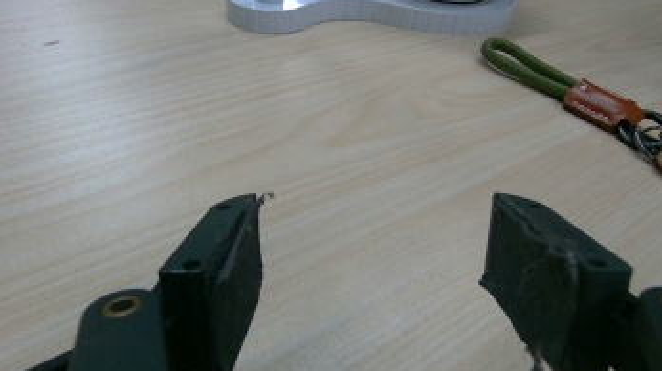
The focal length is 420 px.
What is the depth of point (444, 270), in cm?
15.3
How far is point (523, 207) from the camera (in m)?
0.089
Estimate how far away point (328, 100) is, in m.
0.224
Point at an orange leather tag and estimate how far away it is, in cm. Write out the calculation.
Position in the image: (603, 108)
Endpoints: (568, 90), (636, 124)
Size in pixels = sqrt((636 - 568)^2 + (124 - 90)^2) = 76 px
True size: about 4.0 cm
Distance from the camera = focal length * true size / size in pixels = 420 * 4.0 / 76 = 22.1 cm
